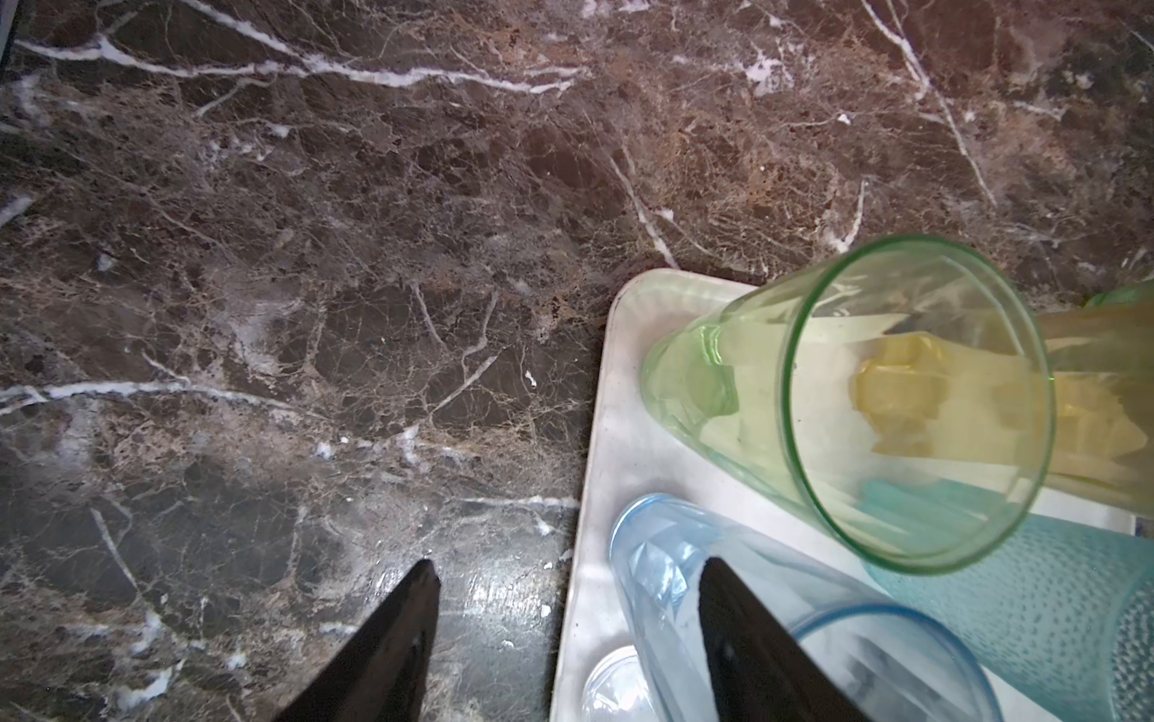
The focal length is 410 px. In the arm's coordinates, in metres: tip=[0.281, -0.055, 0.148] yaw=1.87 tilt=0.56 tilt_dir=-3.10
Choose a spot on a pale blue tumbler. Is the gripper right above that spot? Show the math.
Pale blue tumbler: pixel (847, 615)
Going straight down, the gripper lands at: (523, 465)
Error right in the image ~ 0.071 m
Error up in the image ~ -0.010 m
Image right, in the arm's axes = (cos(yaw), sin(yaw)) = (cos(1.87), sin(1.87)) = (-0.295, 0.956)
Image up, in the arm's axes = (-sin(yaw), cos(yaw)) = (-0.956, -0.295)
Move = error right * image right + error up * image up = 0.071 * (-0.295, 0.956) + (-0.010) * (-0.956, -0.295) = (-0.011, 0.071) m
Target = tip + move = (0.281, -0.055) + (-0.011, 0.071) = (0.270, 0.016) m
Distance to move = sqrt((-0.011)**2 + 0.071**2) = 0.072 m
Lined up (within 0.02 m)? 0.072 >= 0.02, so no
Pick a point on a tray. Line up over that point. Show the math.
Tray: pixel (639, 462)
Going straight down, the gripper lands at: (523, 465)
Error right in the image ~ 0.067 m
Error up in the image ~ 0.000 m
Image right, in the arm's axes = (cos(yaw), sin(yaw)) = (cos(1.87), sin(1.87)) = (-0.295, 0.956)
Image up, in the arm's axes = (-sin(yaw), cos(yaw)) = (-0.956, -0.295)
Move = error right * image right + error up * image up = 0.067 * (-0.295, 0.956) + 0.000 * (-0.956, -0.295) = (-0.020, 0.064) m
Target = tip + move = (0.281, -0.055) + (-0.020, 0.064) = (0.261, 0.009) m
Distance to move = sqrt((-0.020)**2 + 0.064**2) = 0.067 m
Lined up already (within 0.02 m)? 0.067 >= 0.02, so no
